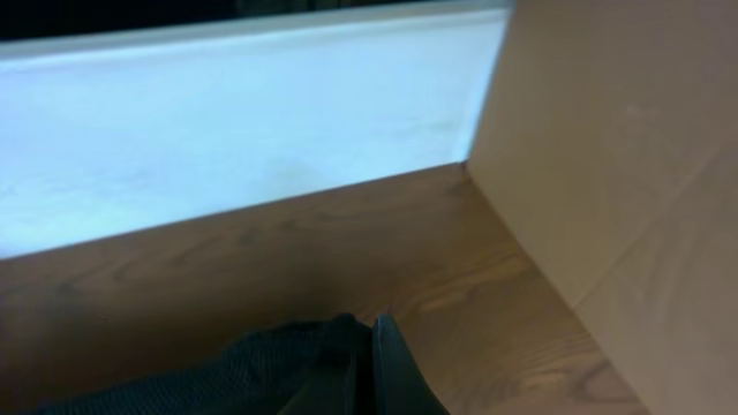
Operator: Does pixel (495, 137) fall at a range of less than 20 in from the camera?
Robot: no
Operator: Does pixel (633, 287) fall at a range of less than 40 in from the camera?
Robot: yes
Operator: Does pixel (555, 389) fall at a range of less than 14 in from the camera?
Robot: no
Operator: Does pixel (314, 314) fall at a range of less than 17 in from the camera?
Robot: no
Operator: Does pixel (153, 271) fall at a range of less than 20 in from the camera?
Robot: no
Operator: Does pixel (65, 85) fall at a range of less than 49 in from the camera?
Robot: yes
